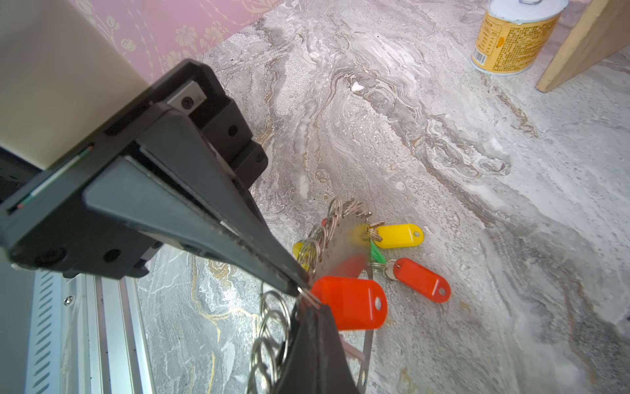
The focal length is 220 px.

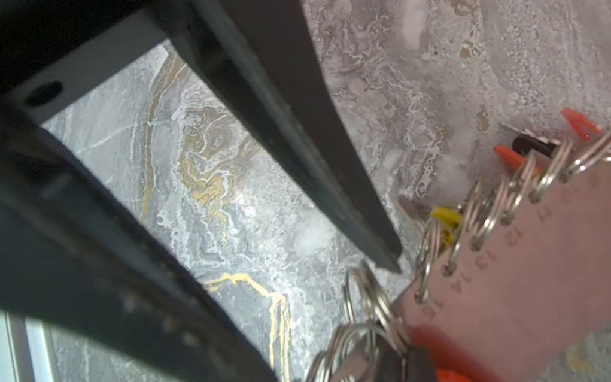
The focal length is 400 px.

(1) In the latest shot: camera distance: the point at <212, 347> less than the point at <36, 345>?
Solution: yes
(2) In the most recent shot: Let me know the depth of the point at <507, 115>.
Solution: 16.7 cm
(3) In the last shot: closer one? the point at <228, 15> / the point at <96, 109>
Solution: the point at <228, 15>
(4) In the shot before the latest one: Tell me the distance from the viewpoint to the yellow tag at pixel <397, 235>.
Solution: 21.0 cm
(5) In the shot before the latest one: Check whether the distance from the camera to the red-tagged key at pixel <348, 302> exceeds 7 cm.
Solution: yes
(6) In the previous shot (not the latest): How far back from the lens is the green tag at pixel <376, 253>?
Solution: 21.5 cm
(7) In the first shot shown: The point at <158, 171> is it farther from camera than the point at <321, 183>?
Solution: no
